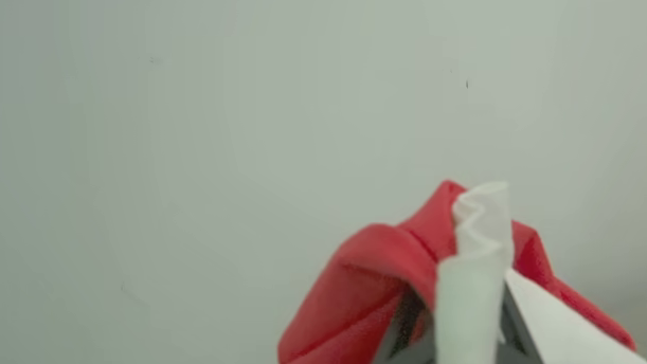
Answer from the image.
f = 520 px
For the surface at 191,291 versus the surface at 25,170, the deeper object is the surface at 191,291.
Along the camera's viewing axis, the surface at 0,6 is 50 centimetres out.
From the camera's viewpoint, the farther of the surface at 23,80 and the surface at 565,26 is the surface at 565,26.
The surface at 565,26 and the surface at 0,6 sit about 64 centimetres from each other.
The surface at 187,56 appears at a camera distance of 56 centimetres.
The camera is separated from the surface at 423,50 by 63 centimetres.
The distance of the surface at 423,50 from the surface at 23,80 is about 40 centimetres.
